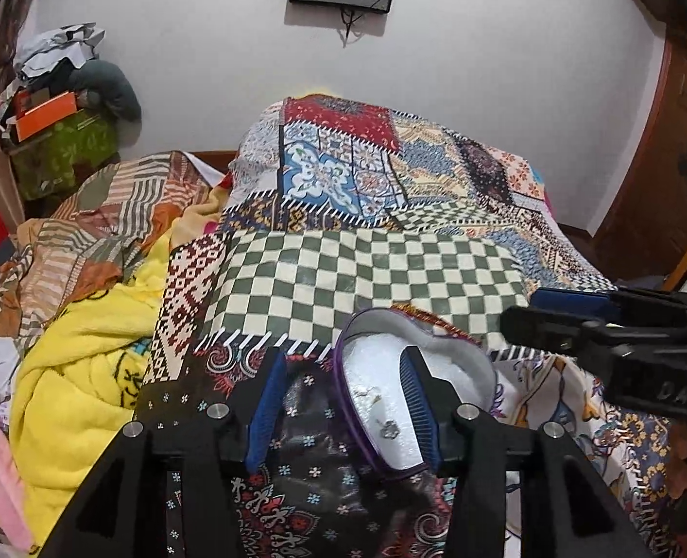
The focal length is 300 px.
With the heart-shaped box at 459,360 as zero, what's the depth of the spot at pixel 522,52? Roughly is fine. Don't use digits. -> Seventy-seven centimetres.
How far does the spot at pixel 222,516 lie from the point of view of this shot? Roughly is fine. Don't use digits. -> Four centimetres.
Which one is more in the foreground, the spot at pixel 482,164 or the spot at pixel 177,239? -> The spot at pixel 177,239.
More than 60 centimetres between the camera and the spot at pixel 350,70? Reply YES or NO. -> YES.
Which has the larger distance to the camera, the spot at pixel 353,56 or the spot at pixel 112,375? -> The spot at pixel 353,56.
